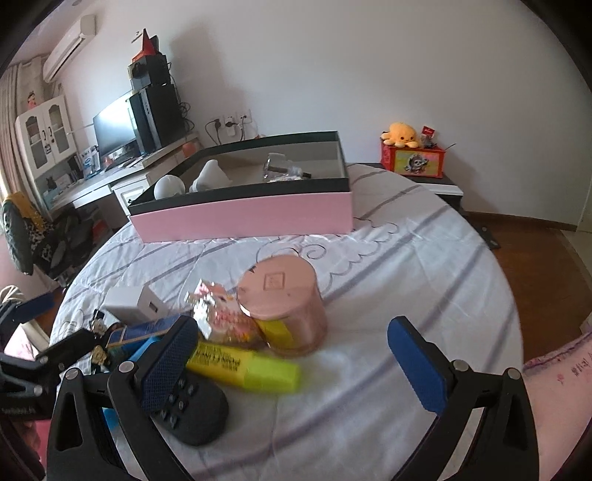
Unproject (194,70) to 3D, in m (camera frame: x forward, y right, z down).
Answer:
(0.919, -0.563, -1.067)

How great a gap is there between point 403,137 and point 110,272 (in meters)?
1.18

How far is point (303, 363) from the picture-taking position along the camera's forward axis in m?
0.13

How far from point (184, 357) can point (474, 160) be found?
5.457 feet

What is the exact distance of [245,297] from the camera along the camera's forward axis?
0.387ft

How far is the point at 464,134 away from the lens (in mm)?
936

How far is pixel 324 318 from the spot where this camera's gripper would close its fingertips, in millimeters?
22

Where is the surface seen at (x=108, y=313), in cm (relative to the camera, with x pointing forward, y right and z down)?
(17.5, -19.1, 6.3)

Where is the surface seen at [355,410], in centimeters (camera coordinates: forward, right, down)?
(9.9, 3.5, 8.5)

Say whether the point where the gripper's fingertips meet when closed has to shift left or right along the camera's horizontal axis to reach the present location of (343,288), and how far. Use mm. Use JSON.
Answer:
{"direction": "right", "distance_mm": 38}

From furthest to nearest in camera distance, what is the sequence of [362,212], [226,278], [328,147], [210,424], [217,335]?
[328,147]
[362,212]
[226,278]
[217,335]
[210,424]

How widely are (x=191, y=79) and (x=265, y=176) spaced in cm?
124.7

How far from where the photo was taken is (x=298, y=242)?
8.70 inches

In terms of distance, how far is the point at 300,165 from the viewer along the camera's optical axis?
38.2cm

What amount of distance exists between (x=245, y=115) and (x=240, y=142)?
0.93 meters

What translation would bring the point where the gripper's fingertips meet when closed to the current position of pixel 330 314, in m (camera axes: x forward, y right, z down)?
(0.024, 0.026, 0.006)

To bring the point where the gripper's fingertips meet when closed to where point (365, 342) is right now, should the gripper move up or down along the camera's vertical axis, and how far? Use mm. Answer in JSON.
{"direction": "down", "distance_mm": 19}

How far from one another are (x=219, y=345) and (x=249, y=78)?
131.4cm

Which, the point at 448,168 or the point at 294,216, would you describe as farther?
the point at 448,168

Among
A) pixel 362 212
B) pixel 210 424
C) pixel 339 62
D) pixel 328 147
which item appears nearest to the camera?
pixel 210 424

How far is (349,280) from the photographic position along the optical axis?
0.17 meters

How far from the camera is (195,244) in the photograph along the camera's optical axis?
24.5cm

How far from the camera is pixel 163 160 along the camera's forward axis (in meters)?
0.94

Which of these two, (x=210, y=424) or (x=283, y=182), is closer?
(x=210, y=424)

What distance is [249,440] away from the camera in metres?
0.09

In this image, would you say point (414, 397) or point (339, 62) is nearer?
point (414, 397)

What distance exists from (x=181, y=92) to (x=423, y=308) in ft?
5.07
